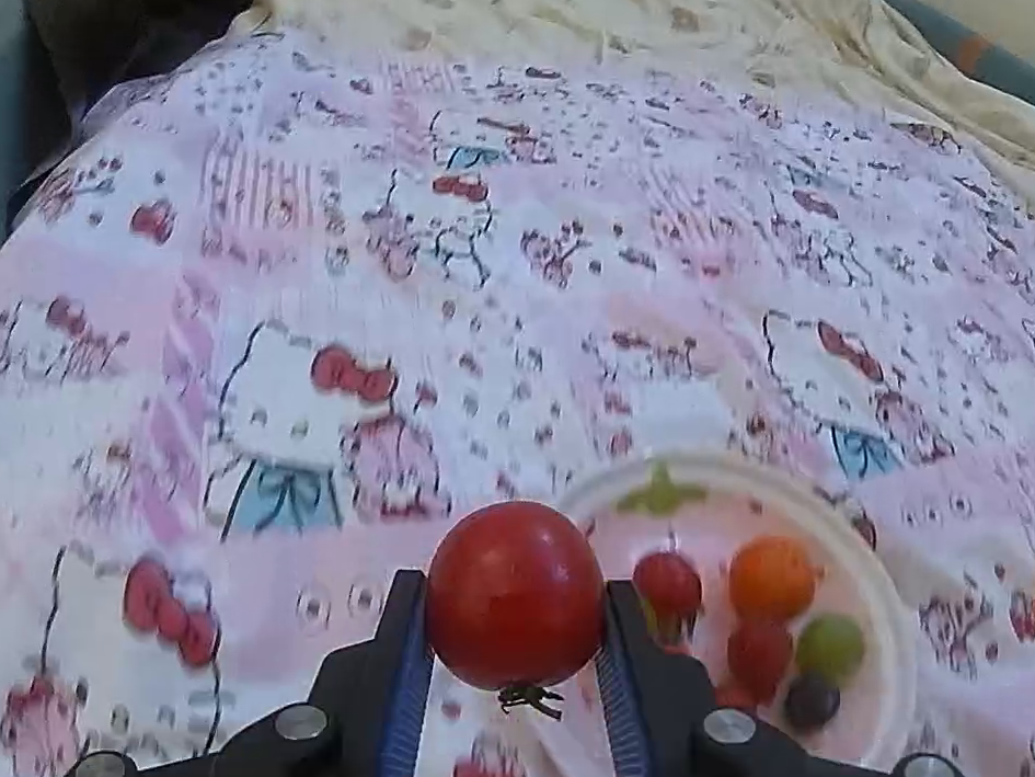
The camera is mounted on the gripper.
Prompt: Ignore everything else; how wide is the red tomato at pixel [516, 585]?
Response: approx. 2.9 cm

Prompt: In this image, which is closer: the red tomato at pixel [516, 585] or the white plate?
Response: the red tomato

